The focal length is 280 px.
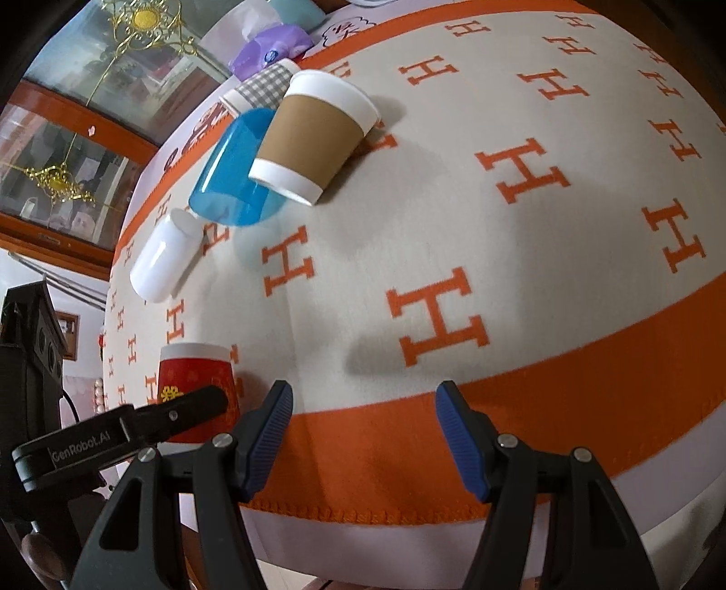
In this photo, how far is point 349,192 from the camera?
7.23 inches

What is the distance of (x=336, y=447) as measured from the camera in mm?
152

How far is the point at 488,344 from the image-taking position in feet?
0.421

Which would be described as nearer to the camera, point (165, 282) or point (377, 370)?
point (377, 370)

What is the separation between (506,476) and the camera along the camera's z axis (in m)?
0.061

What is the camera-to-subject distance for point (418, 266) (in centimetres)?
15.2

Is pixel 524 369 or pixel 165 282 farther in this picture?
pixel 165 282

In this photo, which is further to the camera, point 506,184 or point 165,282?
point 165,282

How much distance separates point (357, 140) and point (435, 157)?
0.055 m

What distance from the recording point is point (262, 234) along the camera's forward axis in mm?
216

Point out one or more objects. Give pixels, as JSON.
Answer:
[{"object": "purple packet", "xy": [272, 52]}]

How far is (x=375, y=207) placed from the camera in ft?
0.563

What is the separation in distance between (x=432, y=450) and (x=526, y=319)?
0.083 meters

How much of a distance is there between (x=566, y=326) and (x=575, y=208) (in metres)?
0.069

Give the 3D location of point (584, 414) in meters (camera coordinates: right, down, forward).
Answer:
(0.109, 0.050, 0.098)

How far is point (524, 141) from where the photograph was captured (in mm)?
134

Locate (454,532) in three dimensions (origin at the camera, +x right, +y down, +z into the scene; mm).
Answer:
(50, 122, 112)

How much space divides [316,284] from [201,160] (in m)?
0.340
